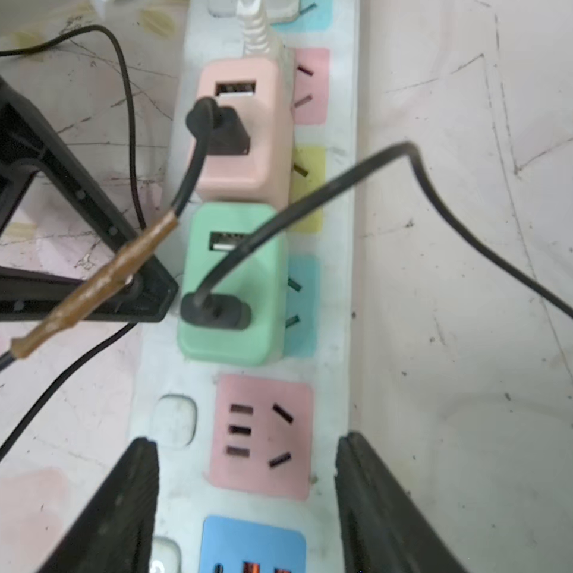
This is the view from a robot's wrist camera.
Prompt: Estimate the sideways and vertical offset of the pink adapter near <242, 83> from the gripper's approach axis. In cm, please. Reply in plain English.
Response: The in-plane displacement from the gripper axis to the pink adapter near <242, 83> amounts to 0.1 cm left and 7.1 cm up.

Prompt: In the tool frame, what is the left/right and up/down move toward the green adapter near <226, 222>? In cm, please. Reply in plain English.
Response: The sideways and vertical offset from the gripper's axis to the green adapter near <226, 222> is 0.5 cm left and 4.0 cm up.

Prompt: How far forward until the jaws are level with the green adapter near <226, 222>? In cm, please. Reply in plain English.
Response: Ignoring sideways offset, the green adapter near <226, 222> is ahead of the fingertips along the tool axis by 3.9 cm.

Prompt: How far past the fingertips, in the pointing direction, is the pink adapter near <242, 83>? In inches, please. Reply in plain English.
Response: Along the gripper's pointing direction, the pink adapter near <242, 83> lies ahead of the fingertips by 2.7 in.

